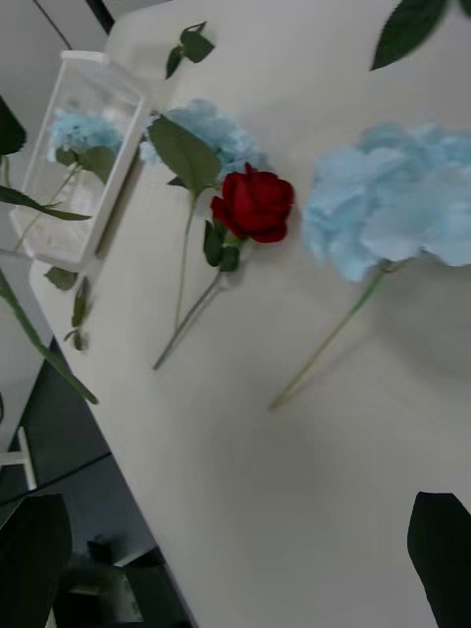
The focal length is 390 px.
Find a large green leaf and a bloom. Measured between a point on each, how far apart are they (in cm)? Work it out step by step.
Large green leaf: at (409, 25), depth ≈ 34.7 cm
Bloom: at (252, 203), depth ≈ 38.5 cm
Gap in the image plane ≈ 20.8 cm
Depth gap = 38.5 - 34.7 = 3.8 cm
Total distance = sqrt(gap in the image plane^2 + depth gap^2) = sqrt(20.8^2 + 3.8^2) = 21.1 cm
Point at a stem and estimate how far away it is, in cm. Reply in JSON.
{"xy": [215, 282], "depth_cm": 49.1}
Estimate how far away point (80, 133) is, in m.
0.689
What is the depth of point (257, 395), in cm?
41.3
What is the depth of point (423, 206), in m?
0.212
